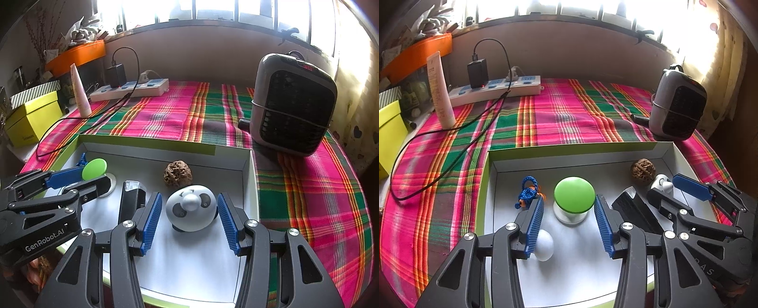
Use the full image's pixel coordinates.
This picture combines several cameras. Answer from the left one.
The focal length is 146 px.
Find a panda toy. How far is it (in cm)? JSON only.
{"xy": [191, 208], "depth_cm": 11.5}
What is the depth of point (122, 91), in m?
0.333
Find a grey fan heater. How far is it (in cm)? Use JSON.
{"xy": [293, 104], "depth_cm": 12.7}
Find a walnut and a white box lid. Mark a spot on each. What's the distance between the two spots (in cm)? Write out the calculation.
Walnut: at (176, 177), depth ≈ 13.2 cm
White box lid: at (166, 148), depth ≈ 16.1 cm
Difference in the image plane ≈ 3.2 cm
Depth difference = 16.1 - 13.2 = 2.9 cm
Total distance = √(difference in the image plane² + depth difference²) = √(3.2² + 2.9²) = 4.3 cm
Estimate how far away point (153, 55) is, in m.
0.420
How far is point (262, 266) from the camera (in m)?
0.044
